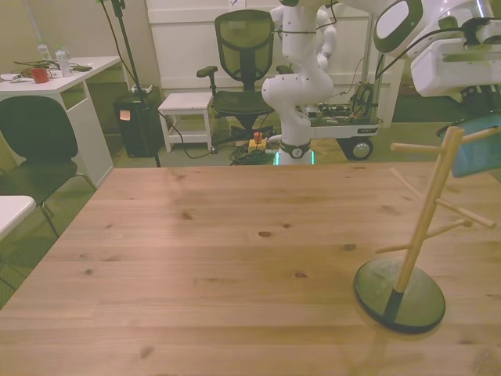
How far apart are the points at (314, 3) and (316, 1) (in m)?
0.008
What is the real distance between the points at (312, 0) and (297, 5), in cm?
4.1
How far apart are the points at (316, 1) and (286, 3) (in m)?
0.085
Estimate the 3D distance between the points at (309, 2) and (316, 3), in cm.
2.5
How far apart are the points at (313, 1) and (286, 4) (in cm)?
7.6
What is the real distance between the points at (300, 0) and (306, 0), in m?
0.019
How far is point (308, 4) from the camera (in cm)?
86.0
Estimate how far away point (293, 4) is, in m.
0.847
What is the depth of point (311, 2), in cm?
85.4
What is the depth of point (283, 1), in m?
0.843
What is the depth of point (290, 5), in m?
0.857
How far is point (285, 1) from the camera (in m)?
0.839
